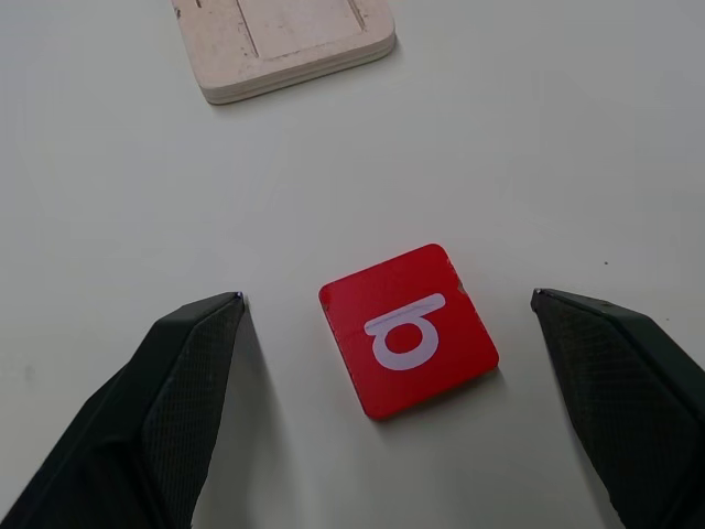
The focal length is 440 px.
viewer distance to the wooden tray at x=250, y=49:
0.124 m
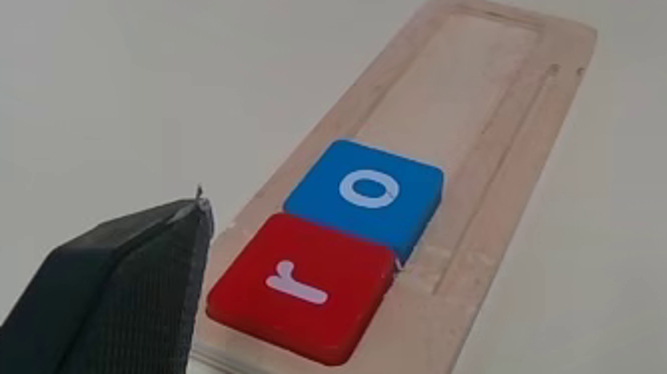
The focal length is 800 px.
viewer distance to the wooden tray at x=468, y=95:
0.241 m
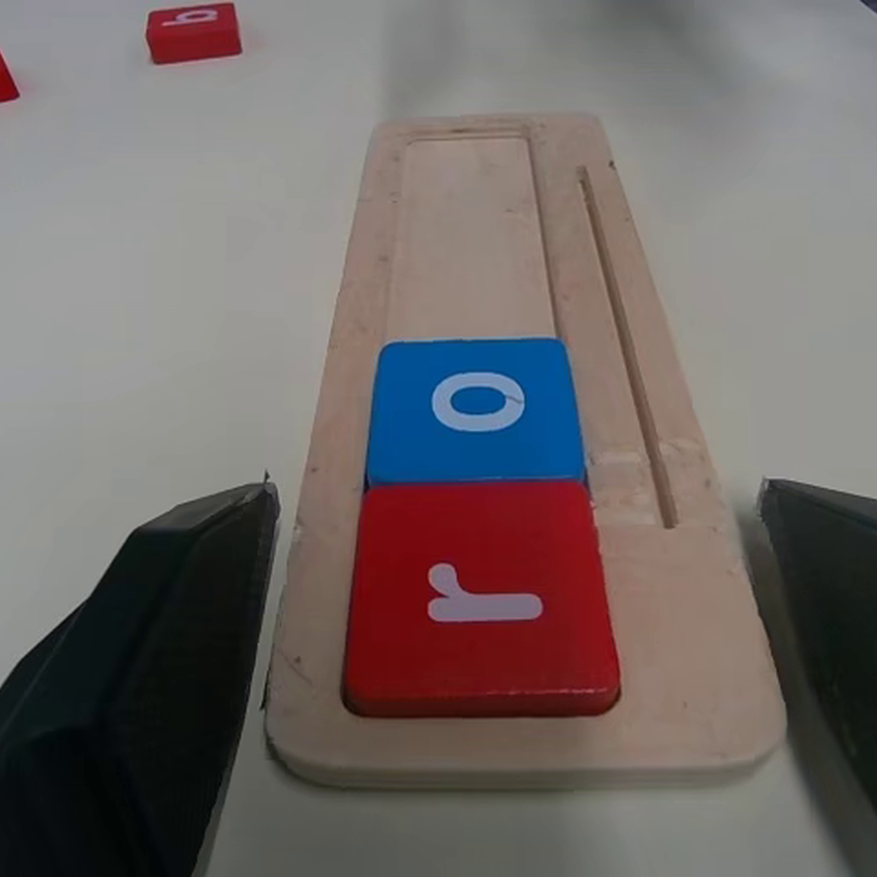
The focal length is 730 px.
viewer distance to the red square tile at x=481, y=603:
0.087 m
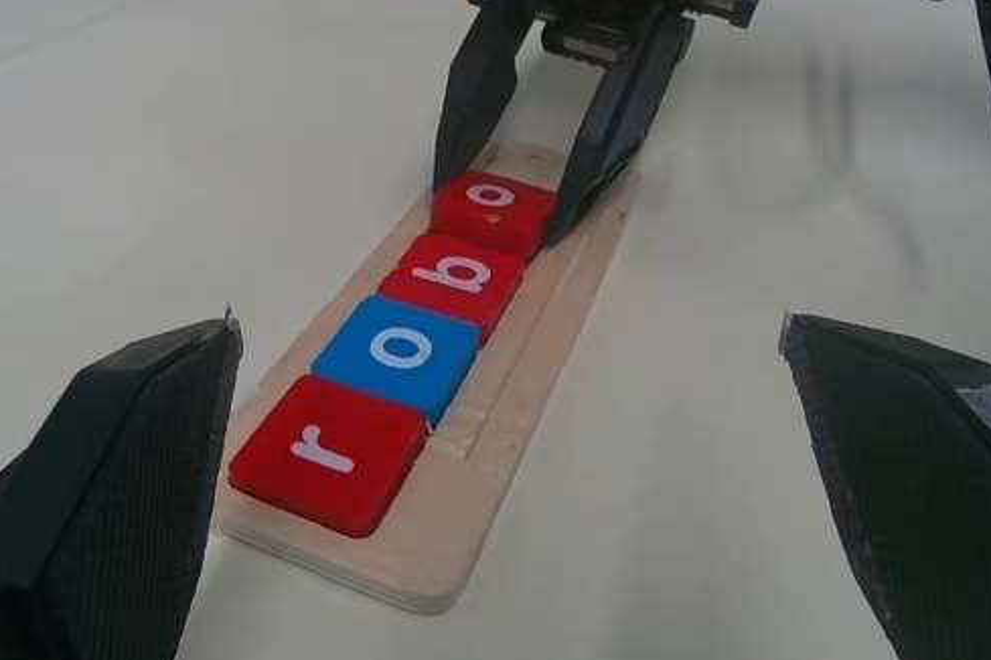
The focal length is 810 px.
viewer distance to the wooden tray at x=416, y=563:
0.148 m
